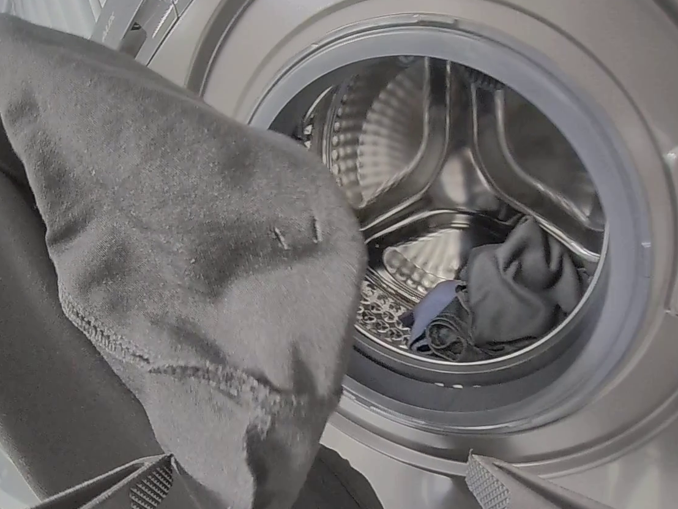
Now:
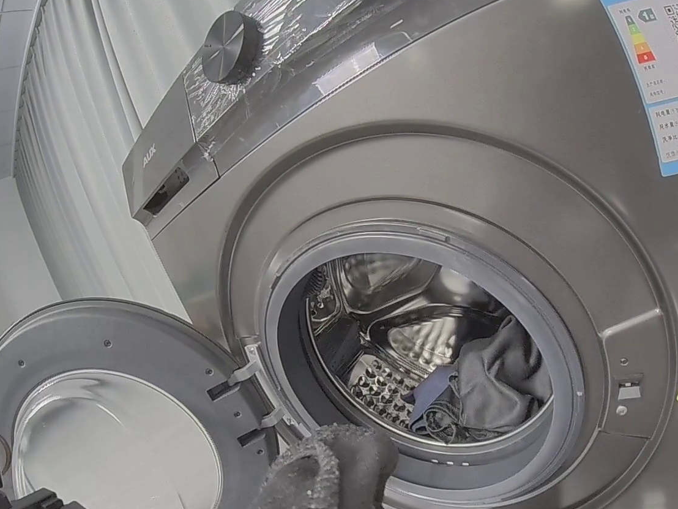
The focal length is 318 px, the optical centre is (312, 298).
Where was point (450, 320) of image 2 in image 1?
[453, 233]
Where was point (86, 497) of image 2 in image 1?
hidden
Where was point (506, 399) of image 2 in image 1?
[527, 306]
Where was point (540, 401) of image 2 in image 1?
[564, 310]
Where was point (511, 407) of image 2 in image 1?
[534, 315]
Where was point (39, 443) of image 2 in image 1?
out of view
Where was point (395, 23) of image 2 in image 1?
out of view
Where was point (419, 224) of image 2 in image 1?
[421, 14]
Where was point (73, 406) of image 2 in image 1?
hidden
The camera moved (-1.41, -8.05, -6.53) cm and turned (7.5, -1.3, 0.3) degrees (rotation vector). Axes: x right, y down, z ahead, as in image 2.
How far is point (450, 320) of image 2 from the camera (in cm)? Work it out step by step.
Same point in image 1: (453, 233)
Lens distortion: too large to triangulate
Depth by eye ≈ 54.1 cm
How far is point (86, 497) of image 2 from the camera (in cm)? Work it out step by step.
Same point in image 1: hidden, so can't triangulate
Depth by eye ≈ 34.2 cm
